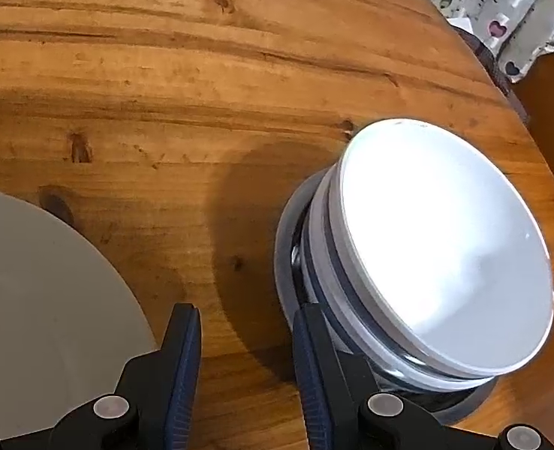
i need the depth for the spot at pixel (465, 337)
5.9 inches
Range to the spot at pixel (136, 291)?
7.3 inches
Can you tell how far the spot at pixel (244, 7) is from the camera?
13.2 inches
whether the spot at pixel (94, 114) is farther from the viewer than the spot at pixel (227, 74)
no
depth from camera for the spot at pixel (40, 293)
5.6 inches
